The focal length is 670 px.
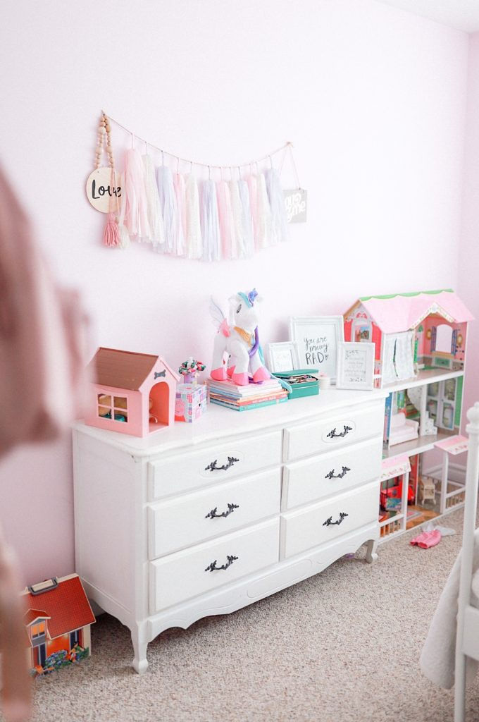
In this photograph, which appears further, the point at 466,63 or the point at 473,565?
the point at 466,63

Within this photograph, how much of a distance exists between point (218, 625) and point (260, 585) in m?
0.21

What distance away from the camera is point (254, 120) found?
269cm

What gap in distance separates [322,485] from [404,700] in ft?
2.64

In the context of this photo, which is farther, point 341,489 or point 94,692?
point 341,489

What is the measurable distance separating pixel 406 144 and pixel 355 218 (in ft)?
1.79

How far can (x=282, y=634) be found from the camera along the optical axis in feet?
7.64

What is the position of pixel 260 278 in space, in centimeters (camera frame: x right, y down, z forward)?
(9, -35, 282)

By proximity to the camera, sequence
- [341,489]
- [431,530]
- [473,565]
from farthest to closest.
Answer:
[431,530]
[341,489]
[473,565]

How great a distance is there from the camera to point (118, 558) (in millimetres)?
2150

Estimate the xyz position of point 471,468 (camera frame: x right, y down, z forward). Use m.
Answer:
(0.63, 0.29, 1.82)

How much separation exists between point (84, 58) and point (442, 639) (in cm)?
208

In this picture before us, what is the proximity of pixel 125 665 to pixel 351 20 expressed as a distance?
2.80 m

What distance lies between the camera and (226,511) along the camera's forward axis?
7.35ft

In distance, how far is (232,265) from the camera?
2.70 m

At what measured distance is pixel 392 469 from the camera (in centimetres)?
306

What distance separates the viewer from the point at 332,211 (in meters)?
3.09

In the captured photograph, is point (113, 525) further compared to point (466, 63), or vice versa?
point (466, 63)

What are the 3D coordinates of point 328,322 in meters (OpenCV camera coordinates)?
(0.40, -0.17, 2.97)

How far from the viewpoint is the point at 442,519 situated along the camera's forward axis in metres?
3.34

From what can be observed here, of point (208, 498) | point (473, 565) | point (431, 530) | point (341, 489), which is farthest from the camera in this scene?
point (431, 530)

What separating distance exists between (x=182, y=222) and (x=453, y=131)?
6.51 feet

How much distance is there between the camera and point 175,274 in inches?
99.0
